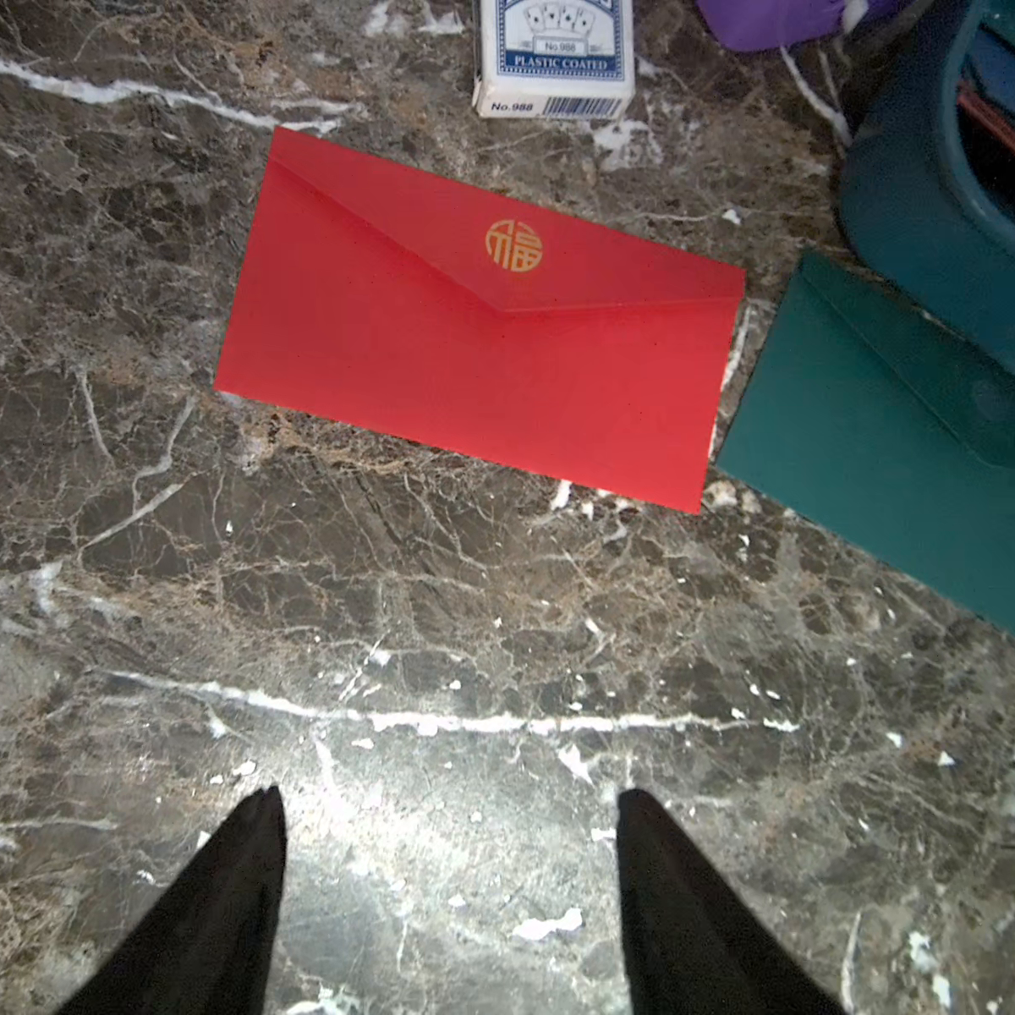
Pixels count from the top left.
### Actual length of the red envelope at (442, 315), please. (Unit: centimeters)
21.9cm

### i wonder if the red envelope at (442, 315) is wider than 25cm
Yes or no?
No

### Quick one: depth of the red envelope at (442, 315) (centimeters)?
25.1cm

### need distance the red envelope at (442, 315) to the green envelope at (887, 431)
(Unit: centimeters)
22.0cm

